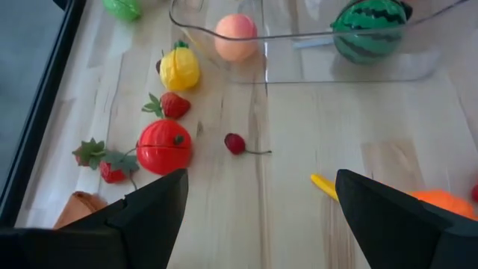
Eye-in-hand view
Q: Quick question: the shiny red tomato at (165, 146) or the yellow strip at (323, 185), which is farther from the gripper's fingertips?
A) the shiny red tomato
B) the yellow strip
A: A
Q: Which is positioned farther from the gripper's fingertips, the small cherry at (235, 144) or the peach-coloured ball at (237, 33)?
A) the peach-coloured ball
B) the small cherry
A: A
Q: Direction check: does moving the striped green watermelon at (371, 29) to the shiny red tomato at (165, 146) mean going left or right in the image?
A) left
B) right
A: A
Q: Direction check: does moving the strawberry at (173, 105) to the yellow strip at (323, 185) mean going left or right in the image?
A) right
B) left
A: A
